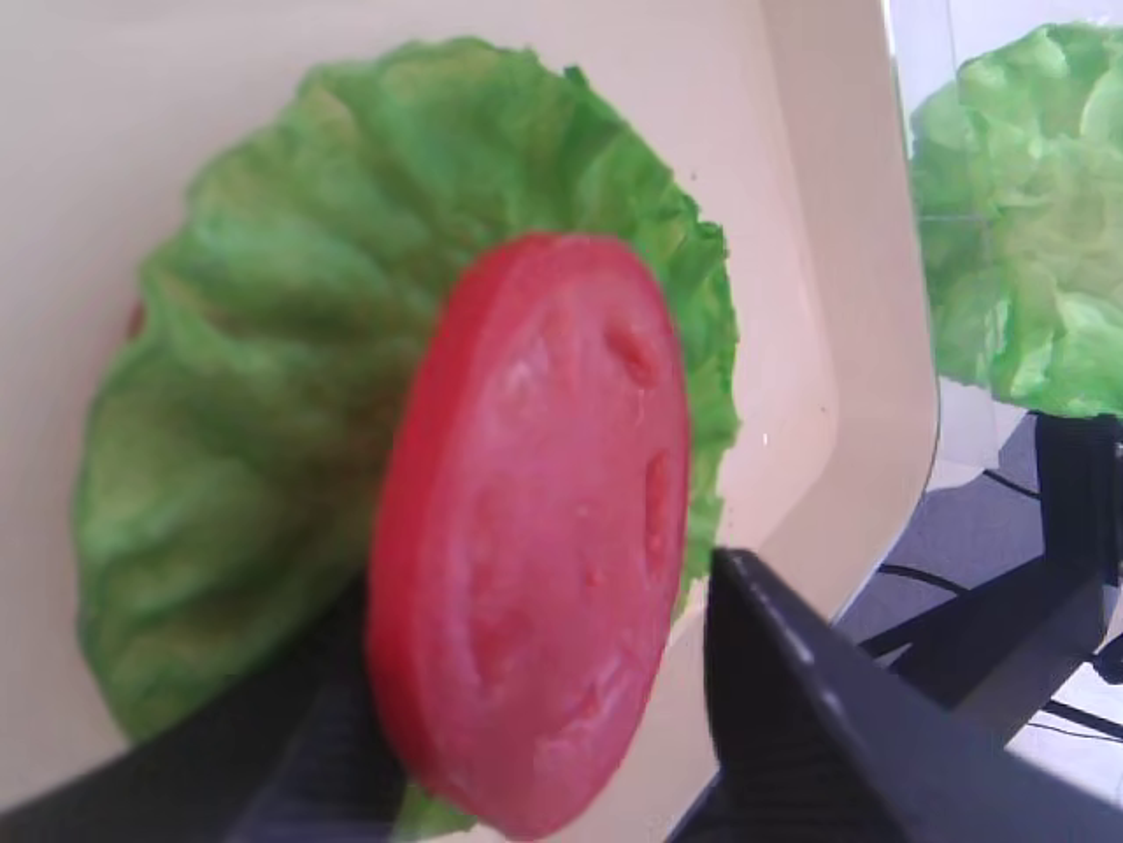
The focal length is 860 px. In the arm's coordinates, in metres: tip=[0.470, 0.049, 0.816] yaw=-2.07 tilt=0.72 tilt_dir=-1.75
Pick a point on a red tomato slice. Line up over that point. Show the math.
Red tomato slice: pixel (529, 529)
Going straight down, the gripper lands at: (570, 581)
Gap right in the image ~ -0.022 m
Gap up in the image ~ 0.017 m
Image right, in the arm's axes = (cos(yaw), sin(yaw)) = (cos(-2.07), sin(-2.07)) = (-0.479, -0.878)
Image up, in the arm's axes = (-sin(yaw), cos(yaw)) = (0.878, -0.479)
Move = gap right * image right + gap up * image up = -0.022 * (-0.479, -0.878) + 0.017 * (0.878, -0.479) = (0.025, 0.011) m
Goal = tip + move = (0.470, 0.049) + (0.025, 0.011) = (0.495, 0.060) m
Length of the move = sqrt(0.025**2 + 0.011**2) = 0.027 m
Lined up to begin with (within 0.02 m)? 0.027 >= 0.02, so no
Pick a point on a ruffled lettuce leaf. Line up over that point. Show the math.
Ruffled lettuce leaf: pixel (265, 389)
Going straight down, the gripper lands at: (570, 581)
Gap right in the image ~ -0.036 m
Gap up in the image ~ 0.030 m
Image right, in the arm's axes = (cos(yaw), sin(yaw)) = (cos(-2.07), sin(-2.07)) = (-0.479, -0.878)
Image up, in the arm's axes = (-sin(yaw), cos(yaw)) = (0.878, -0.479)
Move = gap right * image right + gap up * image up = -0.036 * (-0.479, -0.878) + 0.030 * (0.878, -0.479) = (0.044, 0.017) m
Goal = tip + move = (0.470, 0.049) + (0.044, 0.017) = (0.514, 0.066) m
Length of the move = sqrt(0.044**2 + 0.017**2) = 0.047 m
Lined up to begin with (within 0.02 m)? 0.047 >= 0.02, so no
